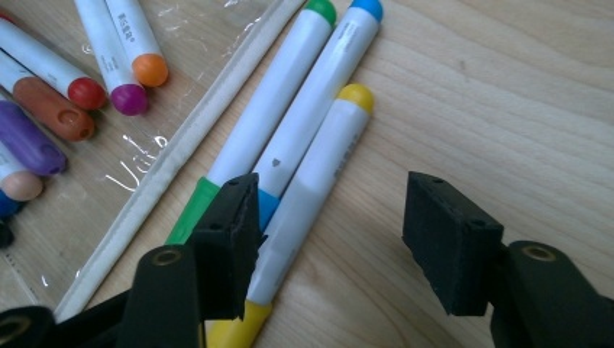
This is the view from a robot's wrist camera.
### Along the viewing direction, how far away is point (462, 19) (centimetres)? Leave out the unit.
12.9

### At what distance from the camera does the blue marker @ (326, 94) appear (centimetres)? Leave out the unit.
12.4

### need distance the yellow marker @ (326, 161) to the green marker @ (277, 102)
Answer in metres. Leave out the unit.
0.033

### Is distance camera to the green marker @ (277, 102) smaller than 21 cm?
yep

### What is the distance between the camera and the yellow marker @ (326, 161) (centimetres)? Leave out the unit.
11.8

